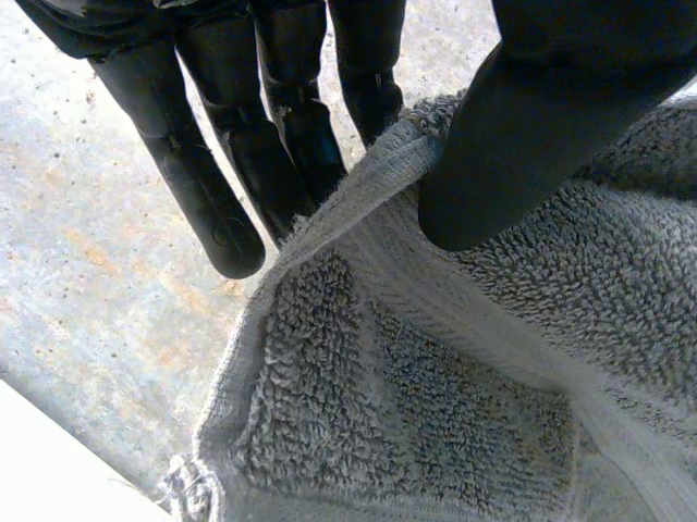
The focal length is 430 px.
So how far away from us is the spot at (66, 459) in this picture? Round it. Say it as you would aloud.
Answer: Sixty-two centimetres
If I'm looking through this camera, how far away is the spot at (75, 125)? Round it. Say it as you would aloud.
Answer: Sixty-seven centimetres
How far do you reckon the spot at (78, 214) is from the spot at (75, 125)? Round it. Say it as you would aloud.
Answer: Fourteen centimetres
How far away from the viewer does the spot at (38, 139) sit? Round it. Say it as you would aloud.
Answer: Sixty-six centimetres
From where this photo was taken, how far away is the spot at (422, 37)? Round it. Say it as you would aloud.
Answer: Seventy-seven centimetres
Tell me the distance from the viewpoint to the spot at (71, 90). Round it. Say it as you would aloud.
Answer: Sixty-seven centimetres
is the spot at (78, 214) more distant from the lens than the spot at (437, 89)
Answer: No
